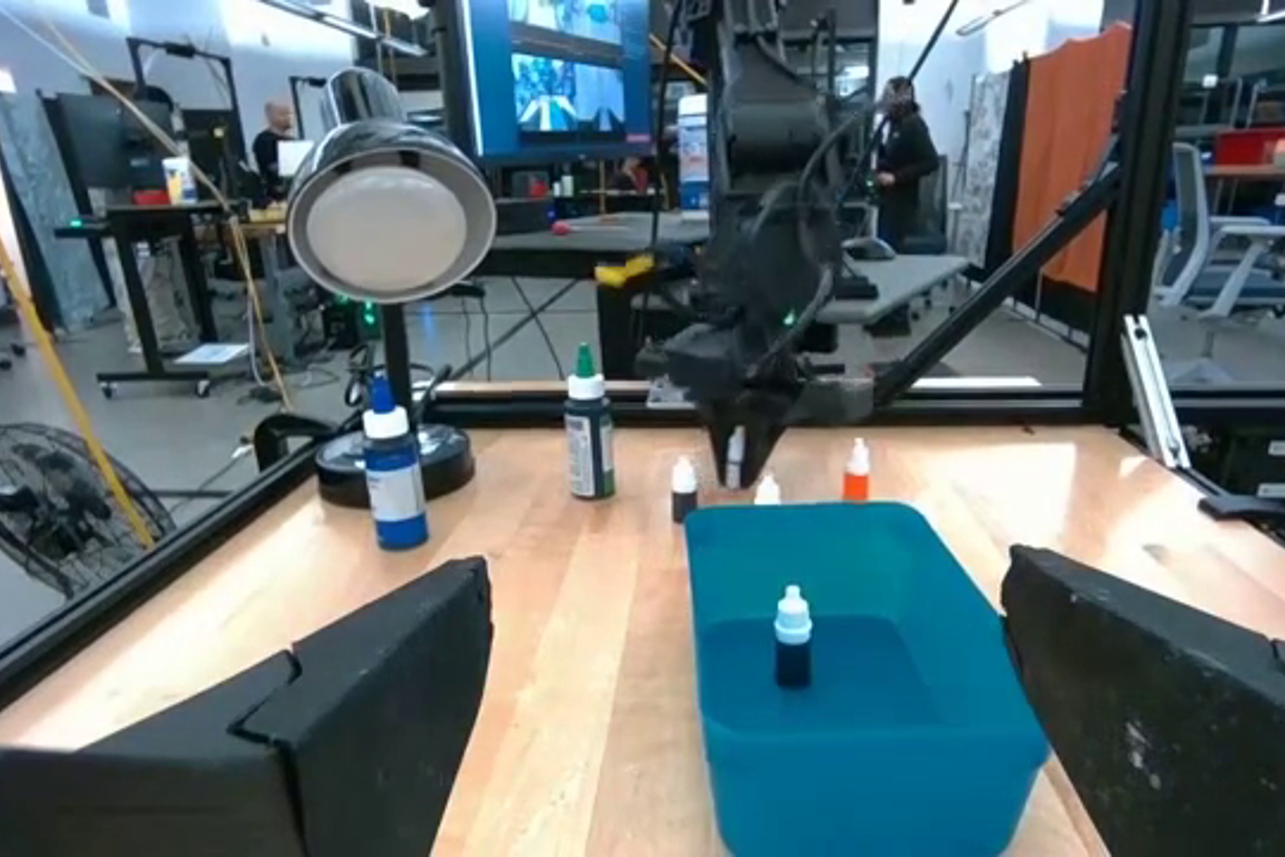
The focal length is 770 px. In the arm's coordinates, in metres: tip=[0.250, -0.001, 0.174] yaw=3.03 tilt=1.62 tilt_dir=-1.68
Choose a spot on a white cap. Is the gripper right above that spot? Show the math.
White cap: pixel (791, 636)
Going straight down, the gripper lands: below the image
Offset right in the image ≈ 0.045 m
Offset up in the image ≈ 0.237 m
Image right, in the arm's axes = (cos(yaw), sin(yaw)) = (cos(3.03), sin(3.03)) = (-0.994, 0.111)
Image up, in the arm's axes = (-sin(yaw), cos(yaw)) = (-0.111, -0.994)
Move = offset right * image right + offset up * image up = 0.045 * (-0.994, 0.111) + 0.237 * (-0.111, -0.994) = (-0.071, -0.231) m
New position = tip + move = (0.250, -0.001) + (-0.071, -0.231) = (0.179, -0.232) m
Length of the move = sqrt((-0.071)^2 + (-0.231)^2) = 0.242 m
Lined up (within 0.02 m)? 0.242 >= 0.02, so no
